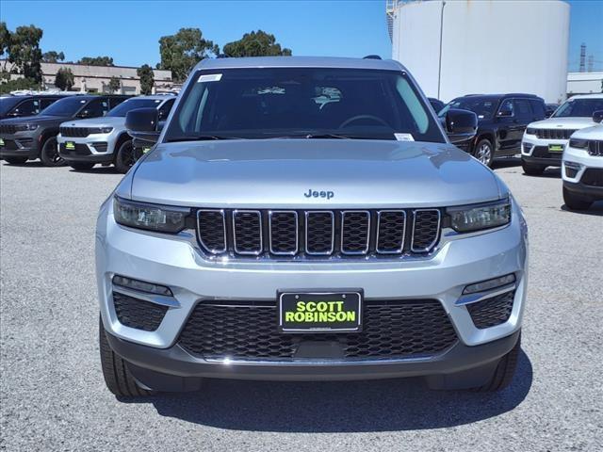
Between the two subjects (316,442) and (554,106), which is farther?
(554,106)

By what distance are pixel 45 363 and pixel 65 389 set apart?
46cm

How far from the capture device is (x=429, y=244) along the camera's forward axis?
286cm

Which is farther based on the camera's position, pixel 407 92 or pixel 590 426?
pixel 407 92

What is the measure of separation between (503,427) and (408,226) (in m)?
1.12

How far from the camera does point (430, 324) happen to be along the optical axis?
2826 millimetres

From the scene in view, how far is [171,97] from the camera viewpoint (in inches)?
629

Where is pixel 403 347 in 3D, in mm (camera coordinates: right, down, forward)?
(423, 504, 2828)

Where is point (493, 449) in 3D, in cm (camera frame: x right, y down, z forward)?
(83, 97, 297)

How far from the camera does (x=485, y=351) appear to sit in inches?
115

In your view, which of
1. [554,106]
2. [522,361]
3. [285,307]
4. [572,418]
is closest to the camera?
[285,307]

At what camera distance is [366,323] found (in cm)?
277

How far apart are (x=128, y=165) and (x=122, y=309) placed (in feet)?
41.7

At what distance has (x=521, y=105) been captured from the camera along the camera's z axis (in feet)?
53.9

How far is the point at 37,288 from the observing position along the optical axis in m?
5.64

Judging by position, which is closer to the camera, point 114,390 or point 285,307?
point 285,307

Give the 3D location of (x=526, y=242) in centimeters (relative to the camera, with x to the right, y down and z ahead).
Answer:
(103, 8, 314)

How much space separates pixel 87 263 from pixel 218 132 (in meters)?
3.10

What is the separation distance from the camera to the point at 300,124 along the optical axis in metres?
4.10

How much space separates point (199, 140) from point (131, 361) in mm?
1405

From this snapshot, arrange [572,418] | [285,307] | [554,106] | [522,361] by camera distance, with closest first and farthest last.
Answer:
[285,307] → [572,418] → [522,361] → [554,106]

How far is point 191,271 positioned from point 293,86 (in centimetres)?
196

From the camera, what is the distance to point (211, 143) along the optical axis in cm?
372
